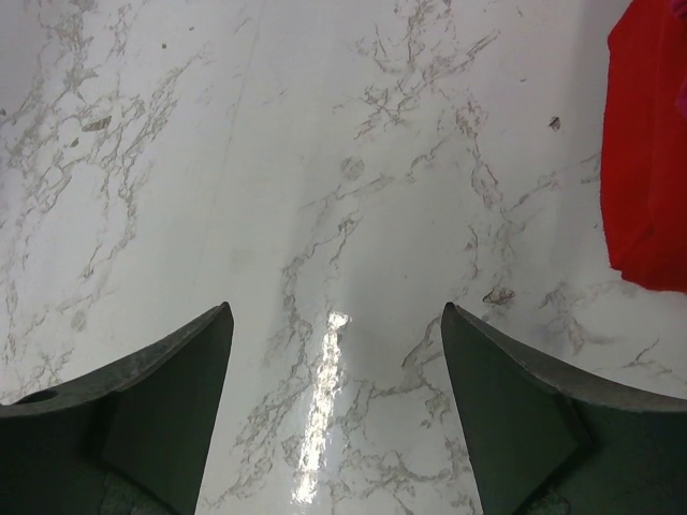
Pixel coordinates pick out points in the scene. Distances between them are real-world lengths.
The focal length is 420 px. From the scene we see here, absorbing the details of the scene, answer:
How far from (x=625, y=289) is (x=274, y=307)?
15.7 cm

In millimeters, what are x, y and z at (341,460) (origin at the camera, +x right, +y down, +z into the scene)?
(0, 92, 191)

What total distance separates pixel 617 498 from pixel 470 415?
0.196 ft

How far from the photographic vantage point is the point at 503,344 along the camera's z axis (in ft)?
0.342

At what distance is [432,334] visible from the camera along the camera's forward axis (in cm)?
18.9

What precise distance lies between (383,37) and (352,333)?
0.521ft

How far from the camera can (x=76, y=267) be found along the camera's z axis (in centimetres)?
26.8

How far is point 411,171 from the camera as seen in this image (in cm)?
20.6

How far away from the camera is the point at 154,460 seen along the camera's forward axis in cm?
8.8

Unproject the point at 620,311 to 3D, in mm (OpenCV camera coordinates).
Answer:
(112, 21, 166)

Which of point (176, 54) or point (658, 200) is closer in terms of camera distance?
point (658, 200)

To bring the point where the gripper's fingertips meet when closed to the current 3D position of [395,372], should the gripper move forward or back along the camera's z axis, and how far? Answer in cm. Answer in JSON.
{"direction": "forward", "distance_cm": 4.2}

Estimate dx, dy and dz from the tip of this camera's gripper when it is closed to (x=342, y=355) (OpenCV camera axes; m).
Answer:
(0.003, 0.026, 0.051)

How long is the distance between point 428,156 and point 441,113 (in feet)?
0.076

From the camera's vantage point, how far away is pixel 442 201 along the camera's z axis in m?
0.198

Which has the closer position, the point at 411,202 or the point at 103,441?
the point at 103,441

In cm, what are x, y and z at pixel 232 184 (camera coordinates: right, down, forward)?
(-6.2, -4.3, 24.0)

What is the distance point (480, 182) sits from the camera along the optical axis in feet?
0.637

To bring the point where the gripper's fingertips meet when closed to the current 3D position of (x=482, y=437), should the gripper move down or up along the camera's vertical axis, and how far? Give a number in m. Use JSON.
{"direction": "down", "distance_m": 0.026}

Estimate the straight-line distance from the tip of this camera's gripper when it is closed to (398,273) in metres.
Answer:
0.059

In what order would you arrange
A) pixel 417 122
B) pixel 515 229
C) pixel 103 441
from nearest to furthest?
pixel 103 441
pixel 515 229
pixel 417 122

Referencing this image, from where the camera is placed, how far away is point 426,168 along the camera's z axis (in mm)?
204

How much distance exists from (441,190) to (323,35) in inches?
4.67

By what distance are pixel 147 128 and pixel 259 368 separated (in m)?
0.174

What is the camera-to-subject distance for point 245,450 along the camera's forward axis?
0.207 m

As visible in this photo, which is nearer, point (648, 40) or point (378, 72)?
point (648, 40)

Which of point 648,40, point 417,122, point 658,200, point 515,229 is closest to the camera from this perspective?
point 658,200
